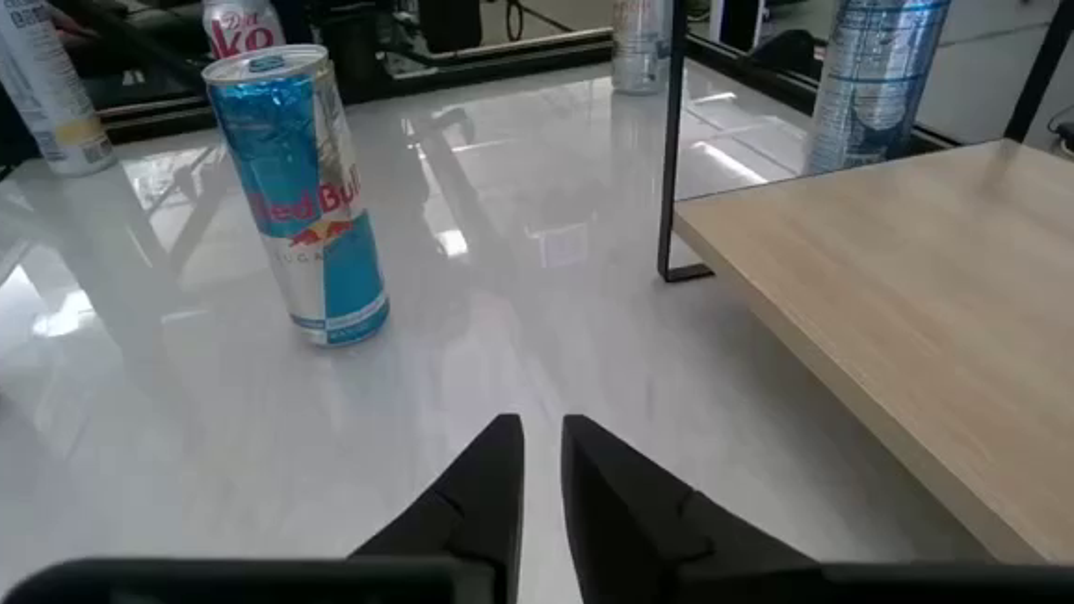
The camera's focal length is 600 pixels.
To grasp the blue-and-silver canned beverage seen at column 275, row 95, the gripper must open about 4.9 centimeters.
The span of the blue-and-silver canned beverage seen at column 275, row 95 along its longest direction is 13.8 centimeters.
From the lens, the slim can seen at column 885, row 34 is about 32.0 centimeters away.
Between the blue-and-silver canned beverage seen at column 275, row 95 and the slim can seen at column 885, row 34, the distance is 31.6 centimeters.
